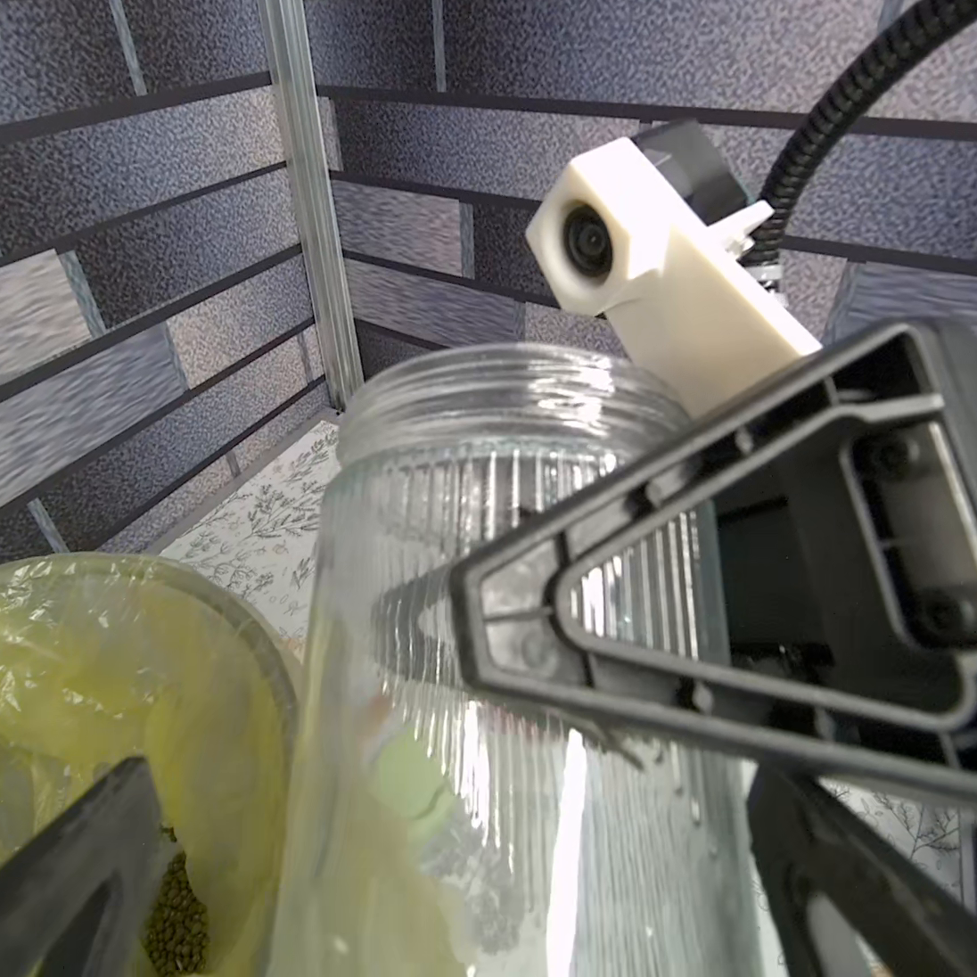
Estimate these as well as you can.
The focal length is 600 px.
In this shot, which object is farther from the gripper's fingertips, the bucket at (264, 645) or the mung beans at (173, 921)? the mung beans
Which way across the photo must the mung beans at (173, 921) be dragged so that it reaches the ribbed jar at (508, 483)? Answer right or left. right
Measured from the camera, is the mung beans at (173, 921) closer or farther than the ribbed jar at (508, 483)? farther
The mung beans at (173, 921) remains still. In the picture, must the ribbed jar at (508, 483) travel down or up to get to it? down
